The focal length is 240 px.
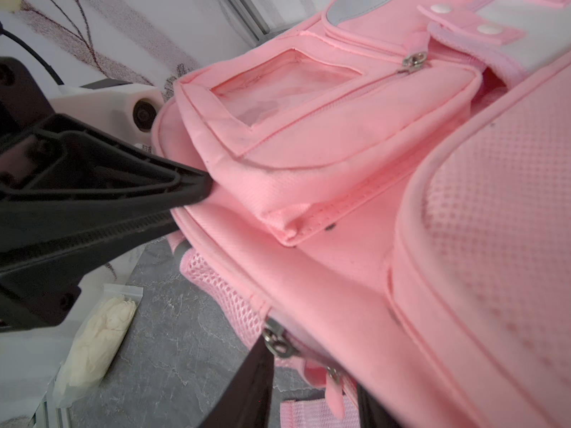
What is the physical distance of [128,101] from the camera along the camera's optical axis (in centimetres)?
17.2

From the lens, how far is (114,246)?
106 millimetres

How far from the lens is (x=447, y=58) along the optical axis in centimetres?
11.9

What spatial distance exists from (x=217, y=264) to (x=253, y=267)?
0.015 m

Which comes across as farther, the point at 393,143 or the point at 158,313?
the point at 158,313

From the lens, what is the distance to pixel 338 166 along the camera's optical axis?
0.291 feet

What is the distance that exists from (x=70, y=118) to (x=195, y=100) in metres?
0.056

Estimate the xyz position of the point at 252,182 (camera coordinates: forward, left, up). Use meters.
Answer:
(0.092, 0.012, 0.011)

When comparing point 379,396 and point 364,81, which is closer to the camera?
point 379,396

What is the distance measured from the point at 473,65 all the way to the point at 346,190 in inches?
3.64

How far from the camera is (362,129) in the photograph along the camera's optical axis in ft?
0.316

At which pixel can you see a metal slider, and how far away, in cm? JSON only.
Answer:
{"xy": [276, 343], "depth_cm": 8.1}

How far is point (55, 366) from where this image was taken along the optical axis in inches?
19.24

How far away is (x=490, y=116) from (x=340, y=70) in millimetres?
109

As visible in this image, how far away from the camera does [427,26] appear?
13.5cm

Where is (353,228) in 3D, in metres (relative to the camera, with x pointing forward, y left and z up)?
(0.090, -0.026, -0.005)

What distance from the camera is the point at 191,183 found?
4.47 inches

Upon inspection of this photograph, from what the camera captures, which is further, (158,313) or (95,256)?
(158,313)
